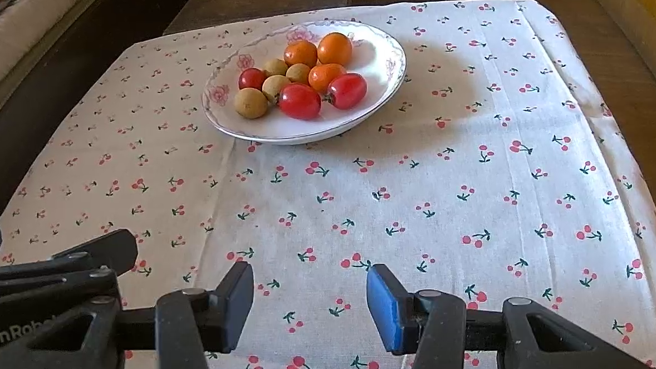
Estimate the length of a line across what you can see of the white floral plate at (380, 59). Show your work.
Physical size ≈ 17.8 cm
Edge pixels: (202, 106), (405, 61)
Size in the image = √((405 − 202)² + (106 − 61)²) = 208 px
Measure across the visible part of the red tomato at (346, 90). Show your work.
Physical size ≈ 3.5 cm
Edge pixels: (331, 104), (362, 77)
Size in the image = √((362 − 331)² + (104 − 77)²) = 41 px
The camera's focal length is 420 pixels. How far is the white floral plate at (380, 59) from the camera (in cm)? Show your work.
Depth = focal length × physical size ÷ size in the image = 420 × 17.8 ÷ 208 = 35.9 cm
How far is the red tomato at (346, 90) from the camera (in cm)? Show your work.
Depth = focal length × physical size ÷ size in the image = 420 × 3.5 ÷ 41 = 35.9 cm
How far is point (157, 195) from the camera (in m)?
0.337
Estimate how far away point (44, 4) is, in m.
0.442
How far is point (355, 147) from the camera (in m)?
0.325
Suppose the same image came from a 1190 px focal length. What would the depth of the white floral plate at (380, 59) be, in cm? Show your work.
Depth = focal length × physical size ÷ size in the image = 1190 × 17.8 ÷ 208 = 101.8 cm
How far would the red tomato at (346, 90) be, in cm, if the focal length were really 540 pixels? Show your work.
Depth = focal length × physical size ÷ size in the image = 540 × 3.5 ÷ 41 = 46.1 cm
